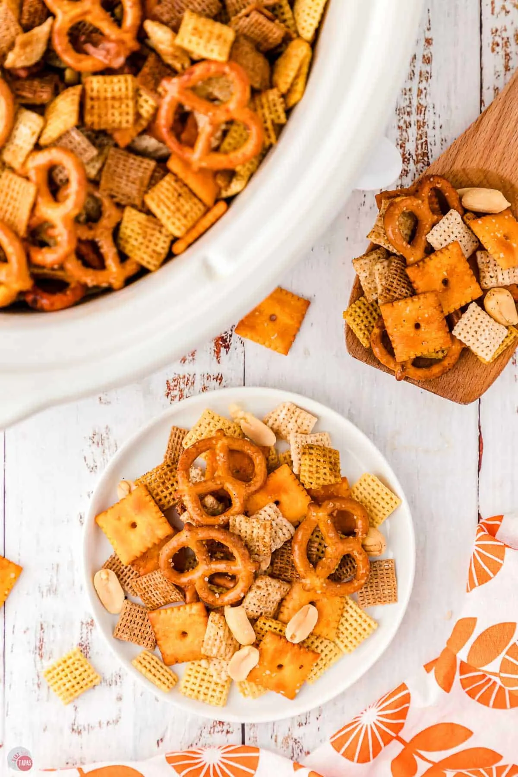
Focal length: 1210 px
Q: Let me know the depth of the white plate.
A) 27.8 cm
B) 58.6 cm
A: B
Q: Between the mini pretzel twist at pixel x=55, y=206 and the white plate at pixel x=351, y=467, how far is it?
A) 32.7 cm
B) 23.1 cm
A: B
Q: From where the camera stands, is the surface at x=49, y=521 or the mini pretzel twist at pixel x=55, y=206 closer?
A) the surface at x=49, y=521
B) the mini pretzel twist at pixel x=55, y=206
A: B
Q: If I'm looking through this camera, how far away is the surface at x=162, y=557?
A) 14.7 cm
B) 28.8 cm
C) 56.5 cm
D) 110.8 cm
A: C
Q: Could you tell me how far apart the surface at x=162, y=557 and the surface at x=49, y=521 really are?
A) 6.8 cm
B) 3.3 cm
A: A
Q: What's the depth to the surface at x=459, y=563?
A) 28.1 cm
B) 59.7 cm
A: B
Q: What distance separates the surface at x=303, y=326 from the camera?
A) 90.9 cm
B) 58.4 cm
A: B
